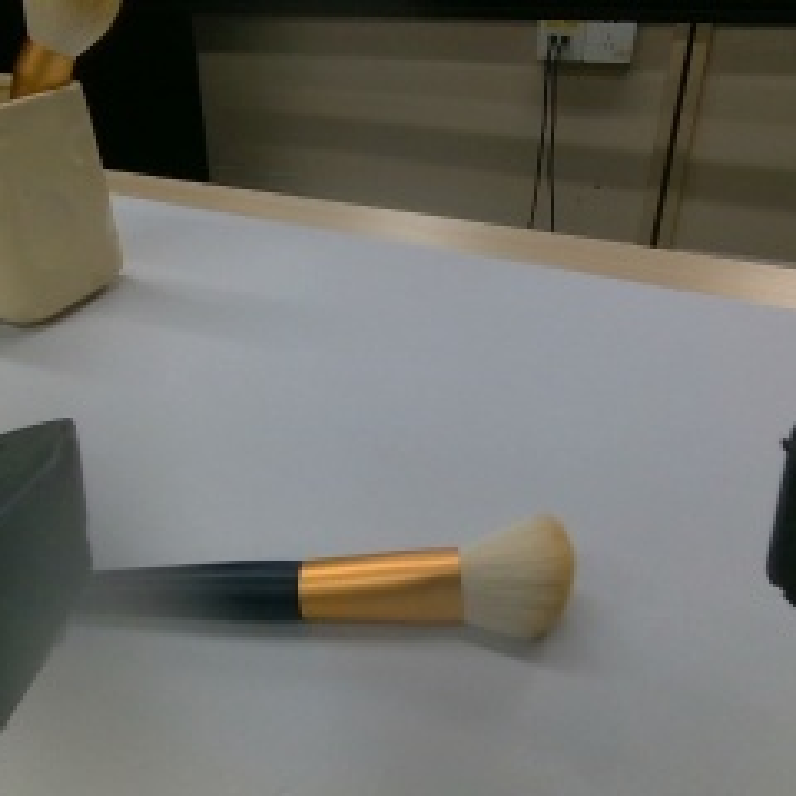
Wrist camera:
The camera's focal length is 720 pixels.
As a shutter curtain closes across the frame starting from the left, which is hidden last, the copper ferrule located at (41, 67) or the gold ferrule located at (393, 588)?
the gold ferrule

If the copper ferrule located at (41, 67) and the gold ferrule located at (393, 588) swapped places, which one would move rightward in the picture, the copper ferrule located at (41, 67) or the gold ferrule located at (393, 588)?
the copper ferrule

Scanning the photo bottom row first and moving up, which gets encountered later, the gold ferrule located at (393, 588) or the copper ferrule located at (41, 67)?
the copper ferrule

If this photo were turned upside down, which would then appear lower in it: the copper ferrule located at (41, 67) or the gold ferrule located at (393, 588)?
the copper ferrule

